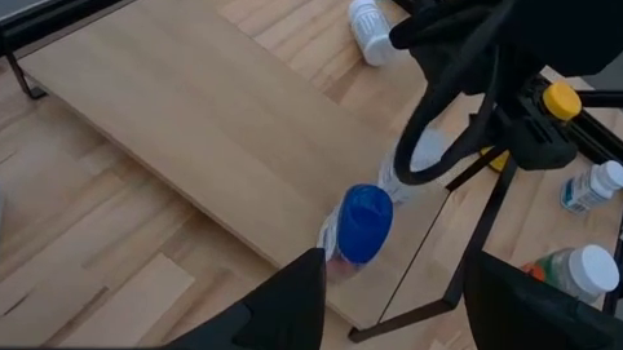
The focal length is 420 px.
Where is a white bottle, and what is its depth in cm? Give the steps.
Position in the image: (588, 189)
Opposite edges: (585, 172), (602, 202)
Size in pixels = √((602 - 585)² + (202 - 172)²) = 34 px
Physical size ≈ 4.8 cm
Depth = focal length · physical size / size in pixels = 420 · 4.8 / 34 = 59.3 cm
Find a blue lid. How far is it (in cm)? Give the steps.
Position in the image: (365, 215)
Opposite edges: (360, 264), (368, 185)
Size in pixels = √((368 - 360)² + (264 - 185)²) = 79 px
Physical size ≈ 6.4 cm
Depth = focal length · physical size / size in pixels = 420 · 6.4 / 79 = 34.0 cm
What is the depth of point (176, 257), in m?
0.393
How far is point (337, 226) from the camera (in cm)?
33.8
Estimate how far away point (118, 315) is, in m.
0.356
